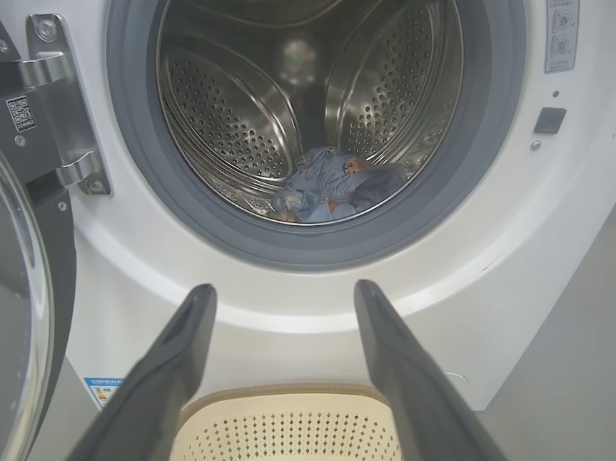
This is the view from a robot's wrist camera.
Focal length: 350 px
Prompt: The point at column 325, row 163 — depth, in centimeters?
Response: 51.7 centimeters

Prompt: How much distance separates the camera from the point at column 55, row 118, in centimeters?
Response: 23.0 centimeters

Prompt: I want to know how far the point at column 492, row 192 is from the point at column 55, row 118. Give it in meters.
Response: 0.364 meters

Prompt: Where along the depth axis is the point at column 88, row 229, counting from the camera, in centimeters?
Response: 30.2 centimeters

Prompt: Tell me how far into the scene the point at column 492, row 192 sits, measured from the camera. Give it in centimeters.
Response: 32.9 centimeters

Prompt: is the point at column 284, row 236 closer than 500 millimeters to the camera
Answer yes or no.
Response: yes

